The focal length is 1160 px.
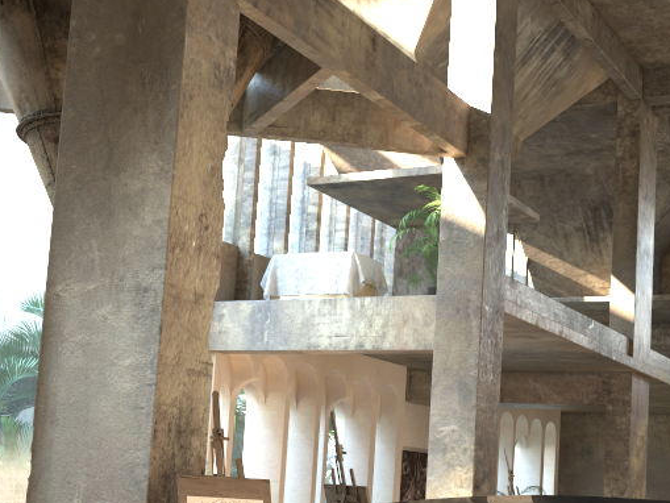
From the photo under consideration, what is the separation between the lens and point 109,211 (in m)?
8.14

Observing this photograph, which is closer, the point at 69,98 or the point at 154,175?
the point at 154,175

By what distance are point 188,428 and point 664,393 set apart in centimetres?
1762

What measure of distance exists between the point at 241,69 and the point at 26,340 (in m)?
45.1

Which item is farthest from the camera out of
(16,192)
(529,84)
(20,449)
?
(16,192)

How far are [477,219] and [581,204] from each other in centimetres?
1297

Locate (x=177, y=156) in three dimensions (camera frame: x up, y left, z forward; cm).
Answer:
(65, 108, 796)

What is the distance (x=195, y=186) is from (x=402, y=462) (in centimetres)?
1496

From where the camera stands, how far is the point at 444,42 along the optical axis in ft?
57.2

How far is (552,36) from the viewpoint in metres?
19.3

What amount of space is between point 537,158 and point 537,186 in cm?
160

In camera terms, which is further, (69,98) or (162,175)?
(69,98)

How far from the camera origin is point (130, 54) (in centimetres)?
834

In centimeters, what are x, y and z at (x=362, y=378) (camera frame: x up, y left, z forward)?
(-226, -49, 2043)

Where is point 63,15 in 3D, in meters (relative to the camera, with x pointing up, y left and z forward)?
(2.19, 2.53, 10.94)

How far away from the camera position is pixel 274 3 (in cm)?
1080

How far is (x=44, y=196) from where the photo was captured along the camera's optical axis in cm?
5786

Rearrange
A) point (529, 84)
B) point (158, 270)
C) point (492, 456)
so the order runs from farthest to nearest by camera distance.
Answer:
point (529, 84) → point (492, 456) → point (158, 270)

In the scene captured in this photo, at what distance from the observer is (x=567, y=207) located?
88.2 ft

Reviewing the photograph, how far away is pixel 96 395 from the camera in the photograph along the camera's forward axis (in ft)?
25.8

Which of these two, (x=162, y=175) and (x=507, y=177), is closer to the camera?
(x=162, y=175)

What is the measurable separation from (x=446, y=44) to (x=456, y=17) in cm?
243

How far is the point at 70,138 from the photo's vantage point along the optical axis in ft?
27.8
